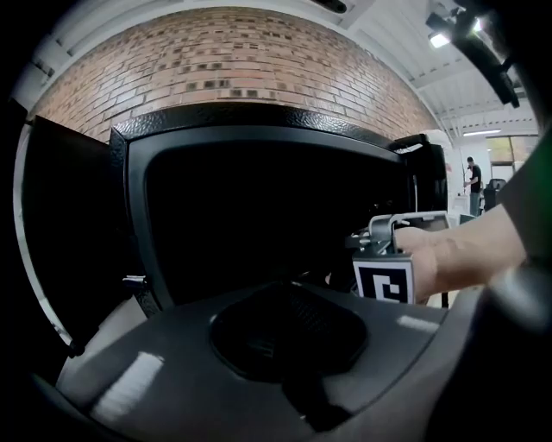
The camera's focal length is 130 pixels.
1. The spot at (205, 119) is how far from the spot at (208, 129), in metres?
0.012m
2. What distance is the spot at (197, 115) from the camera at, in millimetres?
59mm.
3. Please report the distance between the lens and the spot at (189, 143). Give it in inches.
I'd estimate 2.9in.
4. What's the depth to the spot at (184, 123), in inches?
Somewhere near 2.2in.
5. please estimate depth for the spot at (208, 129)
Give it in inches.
Approximately 3.0in.
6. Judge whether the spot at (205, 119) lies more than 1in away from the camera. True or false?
True
